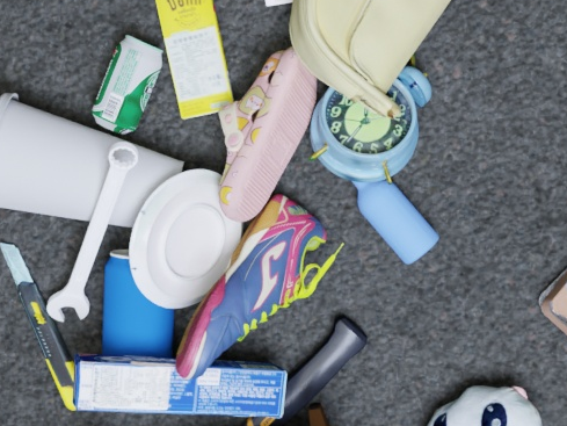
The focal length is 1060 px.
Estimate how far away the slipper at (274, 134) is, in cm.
114.6
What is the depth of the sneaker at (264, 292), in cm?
112.7
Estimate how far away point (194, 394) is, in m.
1.12
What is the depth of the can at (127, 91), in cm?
116.7
